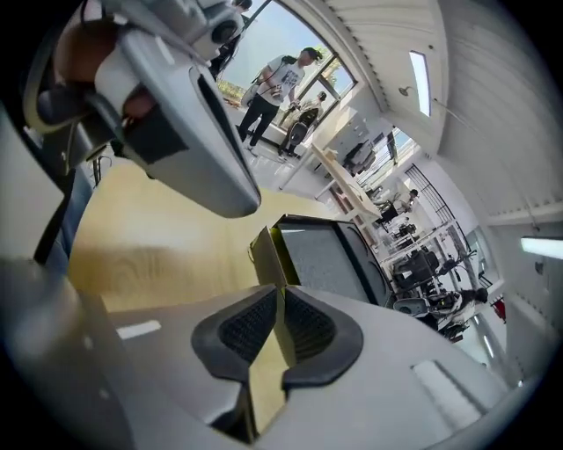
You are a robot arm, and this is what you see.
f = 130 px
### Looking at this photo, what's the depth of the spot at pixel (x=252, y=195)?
about 8.1 centimetres

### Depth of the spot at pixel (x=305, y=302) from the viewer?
about 8.1 centimetres

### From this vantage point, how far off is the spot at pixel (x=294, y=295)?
about 9.2 centimetres

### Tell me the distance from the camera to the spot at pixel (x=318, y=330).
about 6.7 centimetres

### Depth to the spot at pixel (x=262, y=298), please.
about 8.7 centimetres

